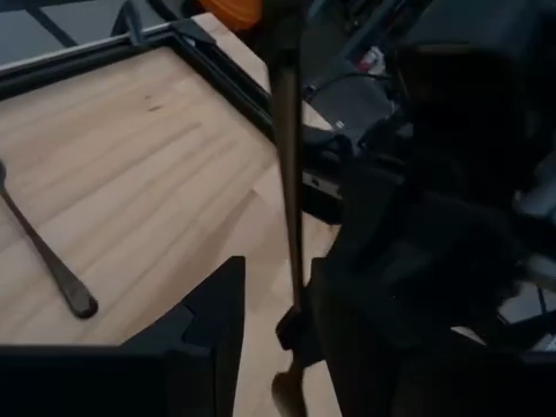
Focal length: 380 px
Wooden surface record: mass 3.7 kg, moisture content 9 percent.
How far does the camera sit from the point at (348, 214)? Report lengths in inches. A rough figure will do.

6 inches

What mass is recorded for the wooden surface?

3.7 kg

How far from the spot at pixel (48, 256) is the point at (348, 214)? Report lengths in inches. A rough figure will do.

11 inches

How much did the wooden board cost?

I can't tell the price of the wooden board from the photo.

What distance separates the point at (373, 24) from the camera? Report lengths in inches. A rough figure will do.

88 inches

How far would I have to move to get from the point at (165, 75) to the point at (64, 314) in a straight line? Report lengths in inches. A rough figure will do.

14 inches

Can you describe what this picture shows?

A dark gripper has a long, thin utensil between its fingers over a pale wooden surface, with another utensil lying at the left and dark equipment at the right.

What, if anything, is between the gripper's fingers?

A long, thin utensil with a rounded lower end is between the gripper's fingers.

